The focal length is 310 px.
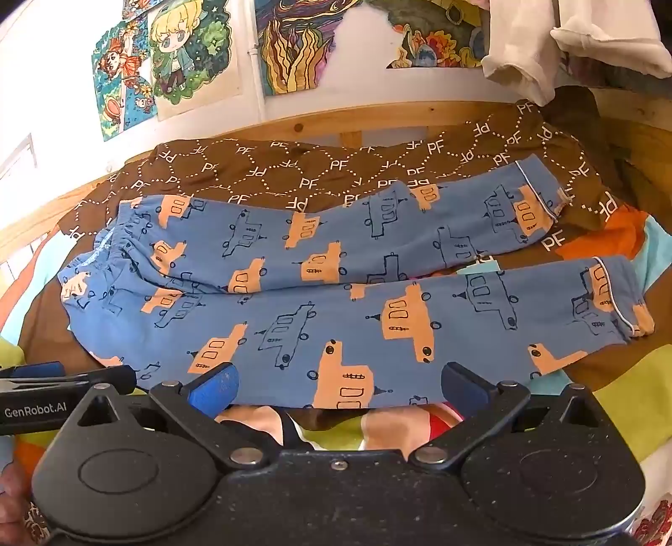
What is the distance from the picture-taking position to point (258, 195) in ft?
1.610

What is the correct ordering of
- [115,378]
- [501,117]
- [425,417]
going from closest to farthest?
[115,378] → [425,417] → [501,117]

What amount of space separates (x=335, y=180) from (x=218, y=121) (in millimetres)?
389

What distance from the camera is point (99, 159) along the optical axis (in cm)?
72.3

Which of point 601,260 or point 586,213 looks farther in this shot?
point 586,213

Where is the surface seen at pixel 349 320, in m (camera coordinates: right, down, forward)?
(0.008, 0.027, 0.282)

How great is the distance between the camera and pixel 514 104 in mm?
435

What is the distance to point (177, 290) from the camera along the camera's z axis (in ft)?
1.191

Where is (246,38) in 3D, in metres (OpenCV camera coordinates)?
(-0.225, -0.602, 0.547)

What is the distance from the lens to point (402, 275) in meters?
0.340

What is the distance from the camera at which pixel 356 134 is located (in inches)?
23.94

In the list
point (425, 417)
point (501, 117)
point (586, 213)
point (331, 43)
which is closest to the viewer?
point (425, 417)

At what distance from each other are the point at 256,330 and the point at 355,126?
0.499 metres

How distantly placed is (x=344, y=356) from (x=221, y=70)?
746 mm

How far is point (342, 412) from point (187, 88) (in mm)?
831

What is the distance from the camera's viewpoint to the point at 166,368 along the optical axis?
267mm

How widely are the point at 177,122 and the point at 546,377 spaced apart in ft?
2.983

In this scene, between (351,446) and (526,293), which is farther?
(526,293)

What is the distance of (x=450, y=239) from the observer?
348 mm

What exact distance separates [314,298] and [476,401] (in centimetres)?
25.8

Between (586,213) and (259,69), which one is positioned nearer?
(586,213)

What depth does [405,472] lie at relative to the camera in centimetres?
5.2

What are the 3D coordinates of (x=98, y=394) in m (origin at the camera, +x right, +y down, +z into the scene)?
(-0.068, 0.029, 0.065)
